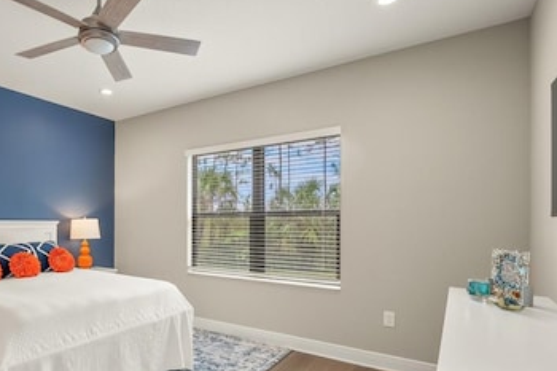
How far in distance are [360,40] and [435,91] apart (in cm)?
68

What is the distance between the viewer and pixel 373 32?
118 inches

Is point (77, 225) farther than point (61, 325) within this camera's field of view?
Yes

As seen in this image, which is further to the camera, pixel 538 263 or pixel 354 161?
pixel 354 161

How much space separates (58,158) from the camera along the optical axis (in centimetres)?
383

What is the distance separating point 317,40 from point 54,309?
8.70 ft

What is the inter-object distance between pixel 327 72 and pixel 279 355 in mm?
2557

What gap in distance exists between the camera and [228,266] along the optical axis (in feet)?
13.1

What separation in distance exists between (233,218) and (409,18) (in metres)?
2.30

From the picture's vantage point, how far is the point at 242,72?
3.49 m

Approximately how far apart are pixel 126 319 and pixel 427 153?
255 centimetres

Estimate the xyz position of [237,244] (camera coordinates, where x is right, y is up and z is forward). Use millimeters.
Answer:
(-490, -652, 3944)

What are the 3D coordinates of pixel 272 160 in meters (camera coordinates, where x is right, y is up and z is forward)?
(-0.12, 0.24, 3.82)

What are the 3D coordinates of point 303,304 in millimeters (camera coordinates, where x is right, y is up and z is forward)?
(172, -1121, 3473)

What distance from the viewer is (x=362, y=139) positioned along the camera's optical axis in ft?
11.1

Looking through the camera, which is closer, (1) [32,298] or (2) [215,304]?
(1) [32,298]

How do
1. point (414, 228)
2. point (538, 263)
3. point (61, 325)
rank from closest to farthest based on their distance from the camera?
point (61, 325) → point (538, 263) → point (414, 228)

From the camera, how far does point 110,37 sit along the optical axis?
187cm

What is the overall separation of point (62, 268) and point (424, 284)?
3.10 m

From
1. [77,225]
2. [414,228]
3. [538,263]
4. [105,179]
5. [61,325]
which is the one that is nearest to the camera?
[61,325]

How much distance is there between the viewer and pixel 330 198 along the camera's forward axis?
3554 mm

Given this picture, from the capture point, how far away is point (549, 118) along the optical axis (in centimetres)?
239

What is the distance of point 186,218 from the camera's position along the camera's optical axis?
4113 mm
